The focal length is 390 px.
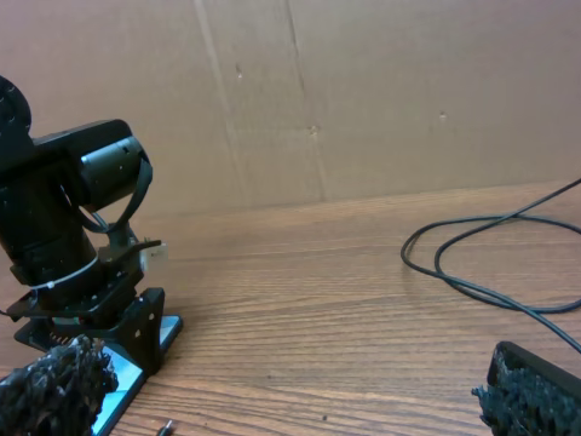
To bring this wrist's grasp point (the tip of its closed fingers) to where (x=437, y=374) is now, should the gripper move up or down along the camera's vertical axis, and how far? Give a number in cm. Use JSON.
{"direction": "down", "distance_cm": 8.6}

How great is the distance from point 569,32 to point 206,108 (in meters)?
0.511

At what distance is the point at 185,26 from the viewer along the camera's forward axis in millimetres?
595

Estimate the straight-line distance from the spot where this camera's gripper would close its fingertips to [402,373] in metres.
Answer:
0.245

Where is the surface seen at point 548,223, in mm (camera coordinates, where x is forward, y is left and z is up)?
(444, -300, -6)

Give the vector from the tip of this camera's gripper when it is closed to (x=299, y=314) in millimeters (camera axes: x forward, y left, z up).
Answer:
(308, -7, -64)

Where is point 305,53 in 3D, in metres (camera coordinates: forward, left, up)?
(0.563, -0.022, 0.236)

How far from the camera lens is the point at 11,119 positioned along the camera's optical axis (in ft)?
0.882

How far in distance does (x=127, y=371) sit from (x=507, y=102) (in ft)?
1.807

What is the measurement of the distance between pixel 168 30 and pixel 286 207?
331mm

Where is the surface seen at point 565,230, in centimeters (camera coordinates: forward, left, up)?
(42.2, -30.4, -1.4)

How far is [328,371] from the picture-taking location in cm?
32.6

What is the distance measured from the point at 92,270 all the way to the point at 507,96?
20.74 inches

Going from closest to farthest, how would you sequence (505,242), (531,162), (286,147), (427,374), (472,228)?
(427,374), (505,242), (472,228), (531,162), (286,147)

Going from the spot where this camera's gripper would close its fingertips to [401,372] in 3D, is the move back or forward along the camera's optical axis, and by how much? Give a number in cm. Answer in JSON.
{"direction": "forward", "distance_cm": 21.3}

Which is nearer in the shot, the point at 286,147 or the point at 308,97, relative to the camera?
the point at 308,97

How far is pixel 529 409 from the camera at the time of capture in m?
0.078

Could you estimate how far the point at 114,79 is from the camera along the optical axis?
0.670m

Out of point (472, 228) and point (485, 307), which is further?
point (472, 228)

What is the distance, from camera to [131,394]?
1.141 feet

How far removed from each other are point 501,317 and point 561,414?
0.301m

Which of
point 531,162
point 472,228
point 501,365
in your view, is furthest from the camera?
point 531,162

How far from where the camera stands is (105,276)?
338 mm

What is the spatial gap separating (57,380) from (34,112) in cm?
84.0

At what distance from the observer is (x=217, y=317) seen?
430 millimetres

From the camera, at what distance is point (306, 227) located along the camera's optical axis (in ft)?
1.901

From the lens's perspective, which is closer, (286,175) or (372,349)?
(372,349)
